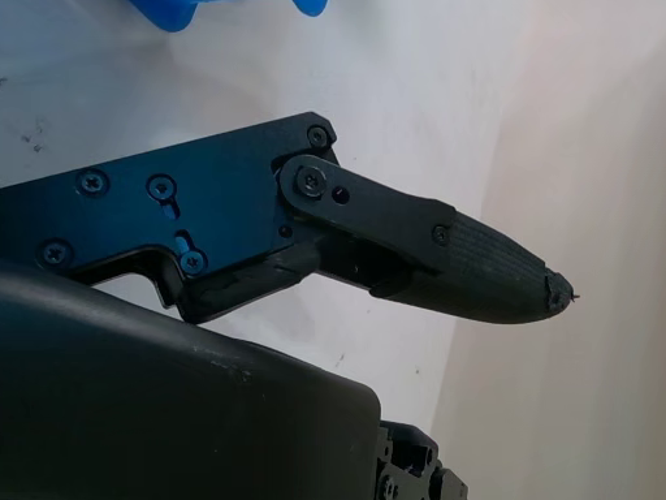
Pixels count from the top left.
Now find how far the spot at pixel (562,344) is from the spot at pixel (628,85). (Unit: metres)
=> About 0.385 metres
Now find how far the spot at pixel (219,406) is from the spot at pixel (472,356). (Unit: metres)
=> About 0.616 metres
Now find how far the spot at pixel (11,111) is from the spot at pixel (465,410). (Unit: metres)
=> About 0.585 metres
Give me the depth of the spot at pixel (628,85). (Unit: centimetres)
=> About 71.1 centimetres
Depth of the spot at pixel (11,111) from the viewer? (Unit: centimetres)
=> About 16.2 centimetres
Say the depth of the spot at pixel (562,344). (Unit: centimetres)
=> About 62.3 centimetres
